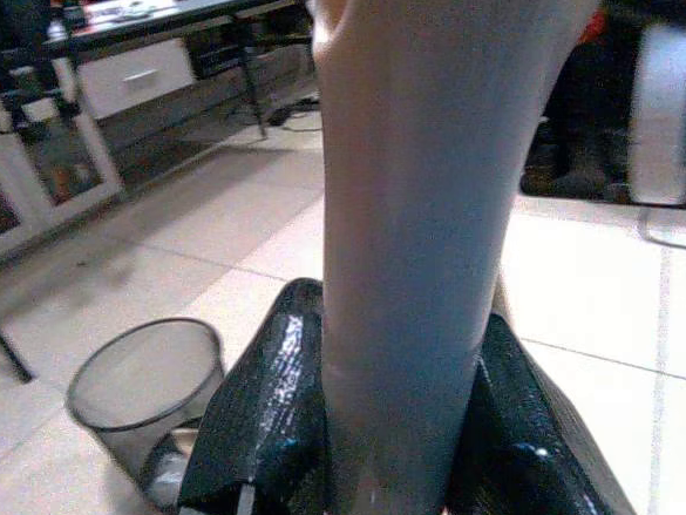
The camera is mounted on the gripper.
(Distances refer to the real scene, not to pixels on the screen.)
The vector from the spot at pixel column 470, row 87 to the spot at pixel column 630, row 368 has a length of 956 millimeters.
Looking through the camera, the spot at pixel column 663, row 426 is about 759 millimeters away.
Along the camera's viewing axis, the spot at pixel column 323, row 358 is 62 millimeters out.
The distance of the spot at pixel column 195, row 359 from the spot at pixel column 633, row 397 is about 735 millimeters.
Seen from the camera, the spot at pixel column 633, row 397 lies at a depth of 803 millimeters.
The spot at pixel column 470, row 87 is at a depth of 55 millimeters.
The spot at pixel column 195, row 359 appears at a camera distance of 780 millimeters.
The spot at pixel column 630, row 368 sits 845 millimeters from the camera.
